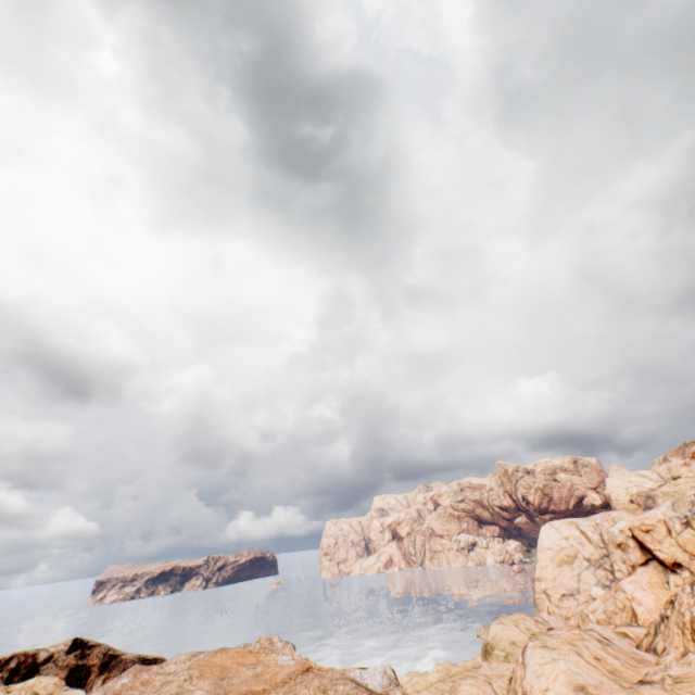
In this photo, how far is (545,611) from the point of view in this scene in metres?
73.9

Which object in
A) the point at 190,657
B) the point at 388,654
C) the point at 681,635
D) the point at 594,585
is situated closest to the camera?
the point at 681,635

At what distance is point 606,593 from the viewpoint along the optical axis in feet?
216

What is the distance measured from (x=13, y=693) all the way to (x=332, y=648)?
177 feet

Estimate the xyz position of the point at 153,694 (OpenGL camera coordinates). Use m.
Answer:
(-18.91, -33.85, -33.91)

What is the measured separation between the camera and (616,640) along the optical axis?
1259 inches

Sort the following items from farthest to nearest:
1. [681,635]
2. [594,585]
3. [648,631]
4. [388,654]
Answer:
1. [594,585]
2. [388,654]
3. [648,631]
4. [681,635]

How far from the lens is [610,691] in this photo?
77.1 ft

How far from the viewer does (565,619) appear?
234 feet

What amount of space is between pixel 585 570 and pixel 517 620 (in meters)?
42.6

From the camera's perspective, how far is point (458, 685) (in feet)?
116

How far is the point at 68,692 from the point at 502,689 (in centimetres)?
5904

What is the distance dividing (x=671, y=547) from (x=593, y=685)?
54.2m

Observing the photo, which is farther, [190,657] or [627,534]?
[627,534]

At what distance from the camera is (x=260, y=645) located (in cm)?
5731

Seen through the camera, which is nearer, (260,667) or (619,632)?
(260,667)

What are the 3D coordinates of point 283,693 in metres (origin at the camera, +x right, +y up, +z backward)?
(-5.13, -27.92, -28.05)

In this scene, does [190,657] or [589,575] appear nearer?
[190,657]

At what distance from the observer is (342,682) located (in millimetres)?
27969

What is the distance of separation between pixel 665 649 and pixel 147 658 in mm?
88235

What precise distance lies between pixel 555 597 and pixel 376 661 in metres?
43.0

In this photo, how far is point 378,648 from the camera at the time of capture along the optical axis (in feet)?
237

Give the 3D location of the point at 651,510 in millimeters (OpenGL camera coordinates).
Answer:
(57265, -30835, -65562)
